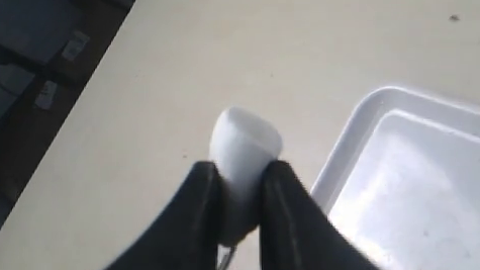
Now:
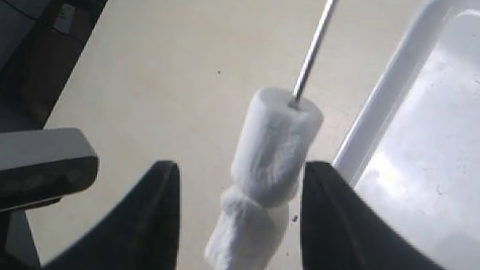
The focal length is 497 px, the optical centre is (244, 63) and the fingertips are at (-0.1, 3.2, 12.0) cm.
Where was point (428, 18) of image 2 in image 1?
[363, 115]
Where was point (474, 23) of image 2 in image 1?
[399, 122]
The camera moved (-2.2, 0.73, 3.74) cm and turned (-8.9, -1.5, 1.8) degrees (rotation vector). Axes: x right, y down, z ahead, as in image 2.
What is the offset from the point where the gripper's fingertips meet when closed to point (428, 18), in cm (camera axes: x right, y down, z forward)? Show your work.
Same point in image 1: (363, 115)
Lens distortion: small
With the camera's turn undone = (363, 115) rotated by (8.9, 1.5, -1.8) degrees = (377, 34)
Disparity in x = 377 - 428 = -51 px
Pixels from centre = 377 - 244 = 133 px
Depth = (focal length * move right - pixels from centre * move ahead) / disparity = (497 * (-2.2) - 133 * 3.74) / (-51) = (-1093.4 - 497.42) / (-51) = -1590.82 / (-51) = 31.2 cm
Right of the camera = (x - centre x) * depth / focal length = (428 - 244) * 31.2 / 497 = 11.6 cm
Down from the camera = (y - centre y) * depth / focal length = (18 - 63) * 31.2 / 497 = -2.8 cm
From the fingertips = (right, down, depth) - fingertips = (11.6, -2.8, 31.2) - (-0.1, 3.2, 12.0) = (11.7, -6.0, 19.2) cm
Between the fingers? no
